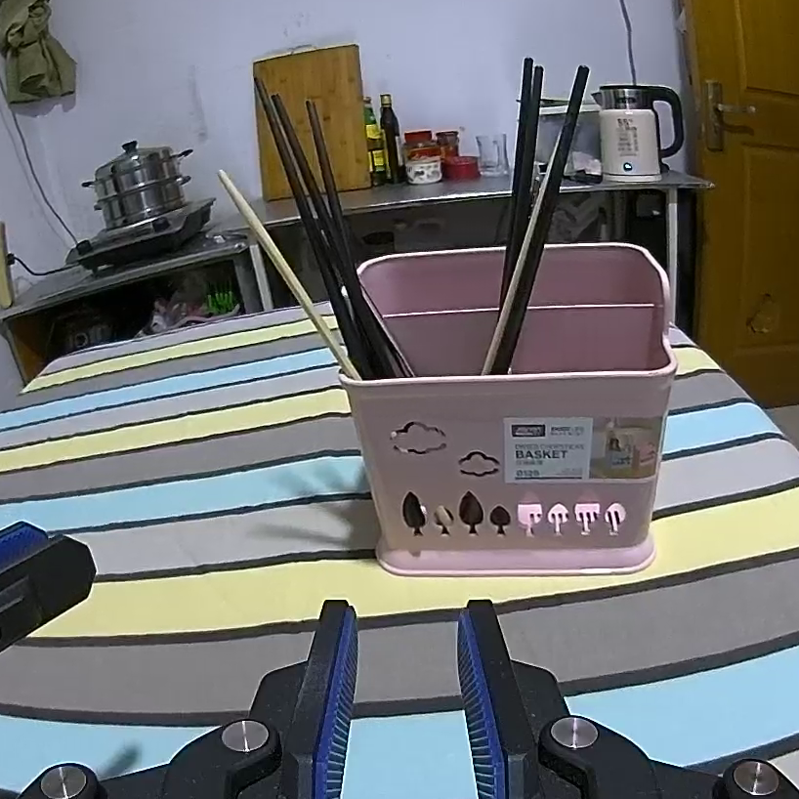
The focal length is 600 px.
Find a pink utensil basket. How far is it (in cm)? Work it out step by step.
Location: (528, 469)
Edge pixels: (353, 416), (666, 406)
Size in pixels = sqrt((666 - 353)**2 + (416 - 406)**2) = 313 px
Actual size ~ 13.9 cm
Distance from the camera = focal length * actual size / size in pixels = 600 * 13.9 / 313 = 26.6 cm
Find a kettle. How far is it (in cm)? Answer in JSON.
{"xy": [631, 143], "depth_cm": 117.2}
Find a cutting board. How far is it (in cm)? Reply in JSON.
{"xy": [327, 76], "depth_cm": 143.0}
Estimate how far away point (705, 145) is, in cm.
123.8
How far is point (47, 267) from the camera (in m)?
1.555
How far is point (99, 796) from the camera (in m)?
0.063
